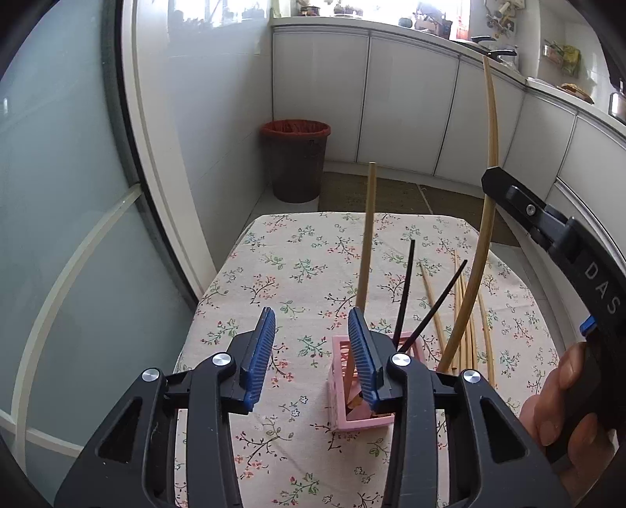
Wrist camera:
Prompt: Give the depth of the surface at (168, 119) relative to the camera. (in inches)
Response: 8.0 in

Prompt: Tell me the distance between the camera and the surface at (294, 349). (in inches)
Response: 11.0 in

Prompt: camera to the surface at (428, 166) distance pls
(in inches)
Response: 40.9 in

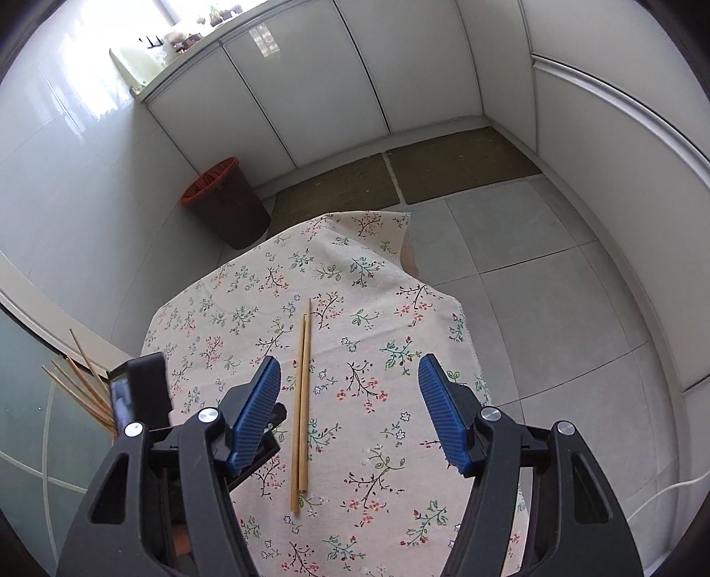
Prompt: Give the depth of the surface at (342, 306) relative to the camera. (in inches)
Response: 13.6 in

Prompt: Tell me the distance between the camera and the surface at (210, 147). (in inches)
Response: 35.0 in

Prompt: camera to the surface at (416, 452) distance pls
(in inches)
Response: 8.5 in

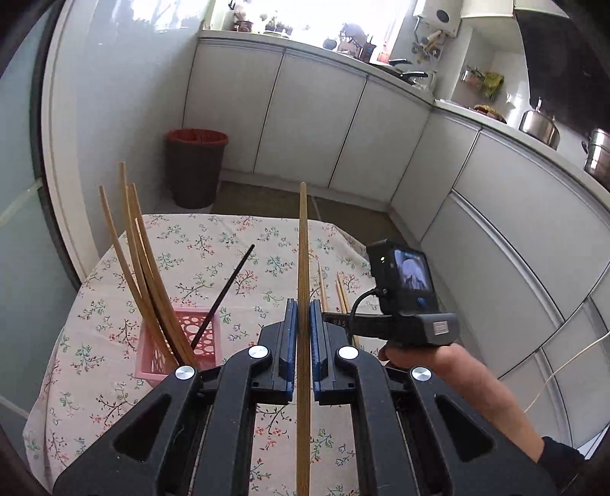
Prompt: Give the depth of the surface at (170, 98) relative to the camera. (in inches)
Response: 26.5 in

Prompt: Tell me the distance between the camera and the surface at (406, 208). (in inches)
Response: 46.3 in

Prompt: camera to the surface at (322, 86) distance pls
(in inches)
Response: 34.5 in

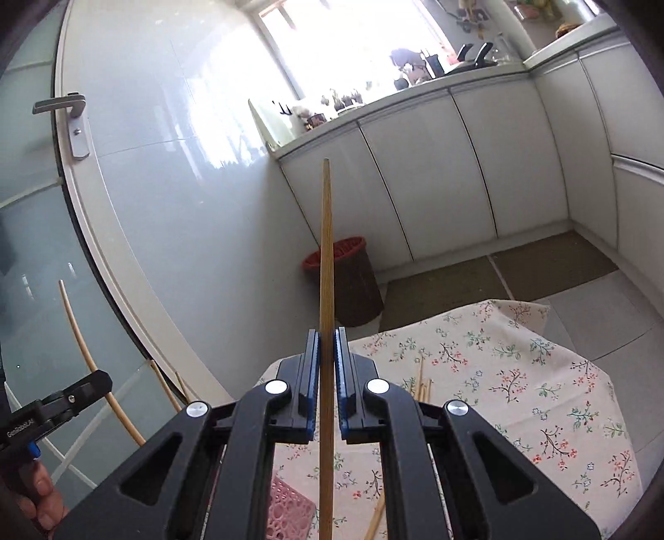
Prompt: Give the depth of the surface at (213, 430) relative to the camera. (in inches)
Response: 2.5 in

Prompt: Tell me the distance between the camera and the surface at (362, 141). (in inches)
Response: 36.0 in

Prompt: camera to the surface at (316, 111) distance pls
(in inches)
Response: 54.8 in

